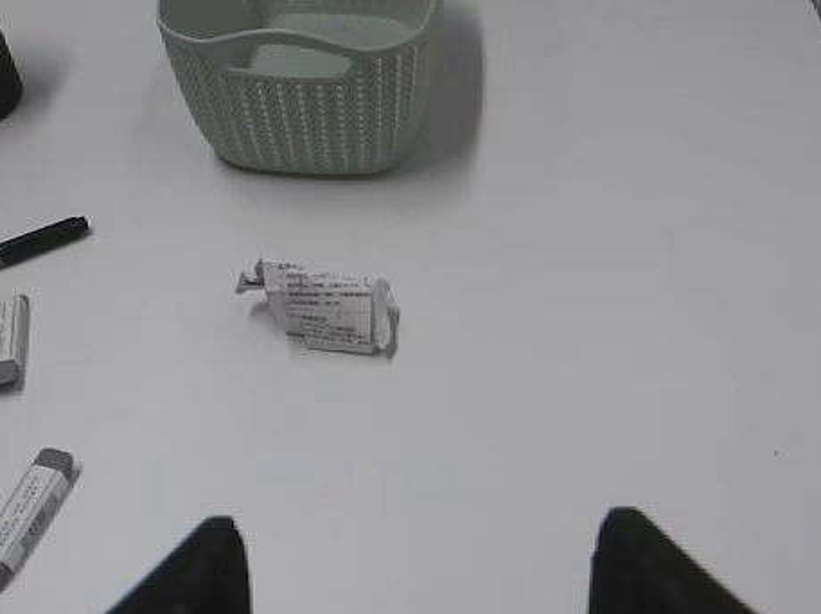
Question: Sideways distance, fingertips to the basket near column 306, row 92? Answer in a sentence.
Answer: The side offset from the fingertips to the basket near column 306, row 92 works out to 5.5 centimetres to the left.

Question: Would you need to slide right to line up with the waste paper near column 326, row 306?
Answer: no

Question: After a 20 centimetres push forward along its pointing axis, is the end effector still shy of the basket near column 306, row 92?
Answer: yes

